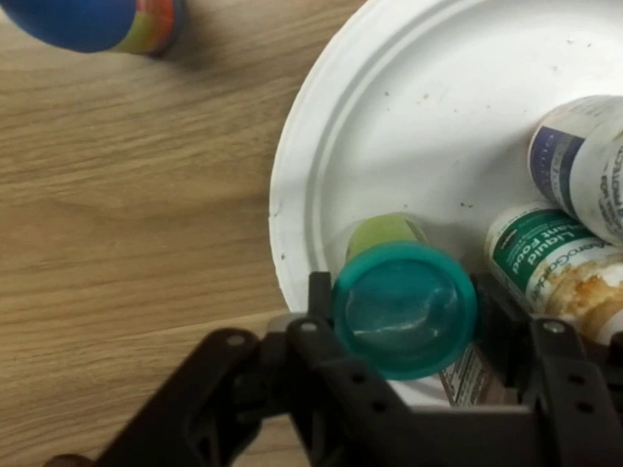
Operator: From where the camera stands, is the round white plate at pixel <437, 130> or the teal-lidded green plastic tub at pixel <404, 311> closer?
Robot: teal-lidded green plastic tub
Operator: depth of the green-labelled white plastic bottle at pixel <592, 279>
(Unit: inches) Roughly is fine. Leave out the unit.
Robot: 5
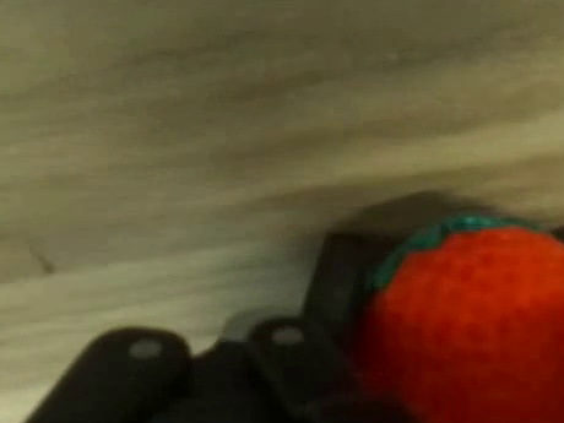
Operator: From where the camera stands, is the surface at <42, 79> or the surface at <182, 325> closer?
Robot: surface at <42, 79>
Operator: depth of the orange plush toy at pixel <502, 340>
(Unit: inches) Roughly is fine. Leave out the unit.
Robot: 6
